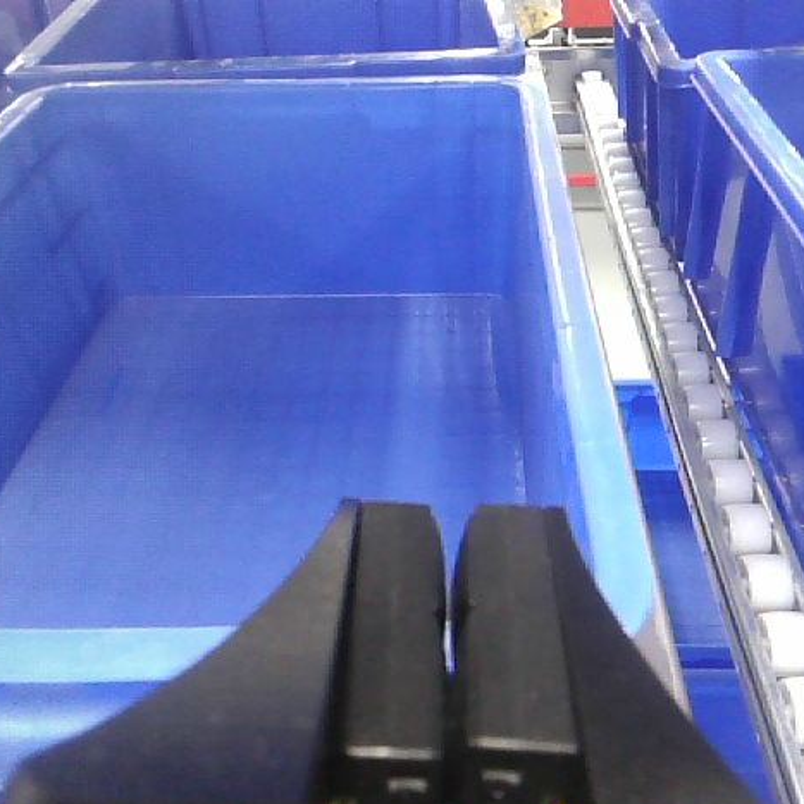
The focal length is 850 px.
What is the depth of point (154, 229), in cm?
57.9
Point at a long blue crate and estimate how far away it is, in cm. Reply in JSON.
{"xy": [107, 38], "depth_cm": 68.9}
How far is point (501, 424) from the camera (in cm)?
50.1
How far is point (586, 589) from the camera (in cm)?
10.2
